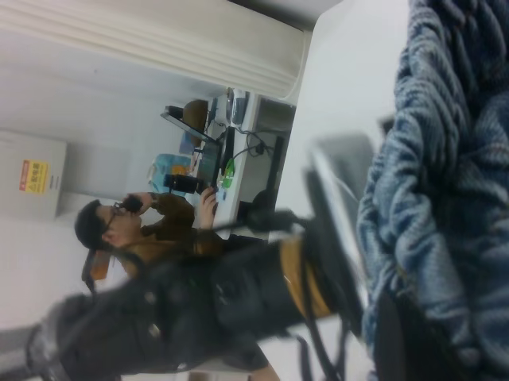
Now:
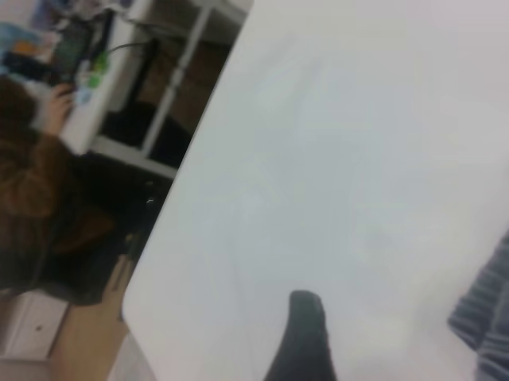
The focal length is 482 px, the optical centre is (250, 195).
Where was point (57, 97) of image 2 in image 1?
[205, 199]
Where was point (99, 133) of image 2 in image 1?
[237, 219]
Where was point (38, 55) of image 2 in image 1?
[189, 173]
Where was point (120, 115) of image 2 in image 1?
[251, 204]
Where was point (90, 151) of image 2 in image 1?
[232, 235]
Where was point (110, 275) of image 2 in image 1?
hidden
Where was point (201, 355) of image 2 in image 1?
[292, 343]
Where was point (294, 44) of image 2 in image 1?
[316, 127]
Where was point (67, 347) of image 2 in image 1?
out of view
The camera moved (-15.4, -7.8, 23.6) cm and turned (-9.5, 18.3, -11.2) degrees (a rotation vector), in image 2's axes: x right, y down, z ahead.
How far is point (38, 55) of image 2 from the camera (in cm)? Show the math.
In image 1: (189, 173)
Lens distortion: small
Without the rotation = (189, 173) rotated by (9.5, -18.3, 11.2) degrees = (32, 56)
Parallax in x = 32 - 38 = -6 px, too small to triangulate
Estimated depth: about 250.2 cm
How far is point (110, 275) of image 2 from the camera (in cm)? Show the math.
In image 1: hidden, so can't triangulate
Estimated depth: about 198.2 cm
